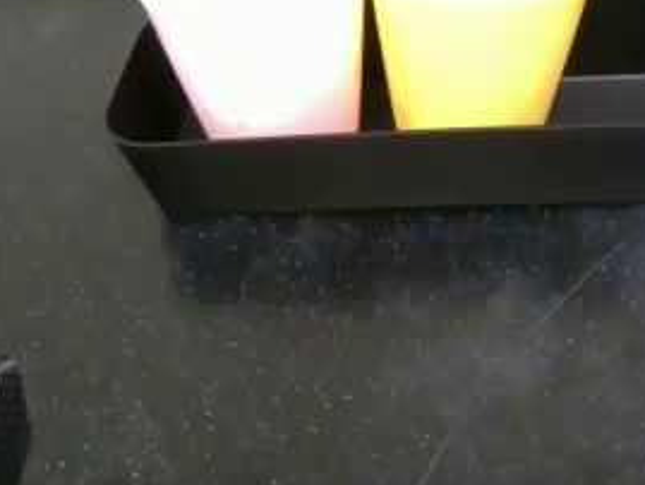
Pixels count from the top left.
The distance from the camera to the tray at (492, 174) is 26.6cm.
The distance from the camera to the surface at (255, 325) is 26.6cm.
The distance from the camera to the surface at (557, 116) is 31.1cm.
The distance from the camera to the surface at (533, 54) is 24.1cm.
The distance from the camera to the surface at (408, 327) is 25.7cm.
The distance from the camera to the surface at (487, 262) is 27.0cm.
